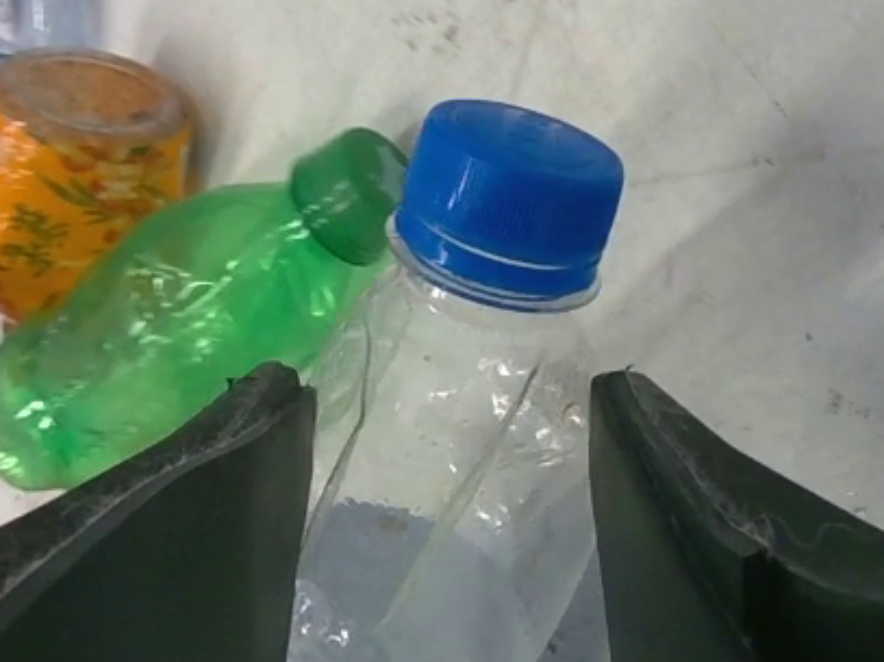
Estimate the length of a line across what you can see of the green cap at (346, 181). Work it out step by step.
True span ≈ 3.0 cm
Opposite edges: (328, 248), (361, 129)
Span in pixels = sqrt((361 - 328)^2 + (248 - 129)^2) = 123 px
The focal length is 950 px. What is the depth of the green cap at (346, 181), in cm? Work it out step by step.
Depth = focal length * true span / span in pixels = 950 * 3.0 / 123 = 23.2 cm
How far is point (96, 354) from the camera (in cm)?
25.7
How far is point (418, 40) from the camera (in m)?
0.243
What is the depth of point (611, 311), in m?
0.207
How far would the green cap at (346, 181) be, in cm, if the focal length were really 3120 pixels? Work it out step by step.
Depth = focal length * true span / span in pixels = 3120 * 3.0 / 123 = 76.1 cm
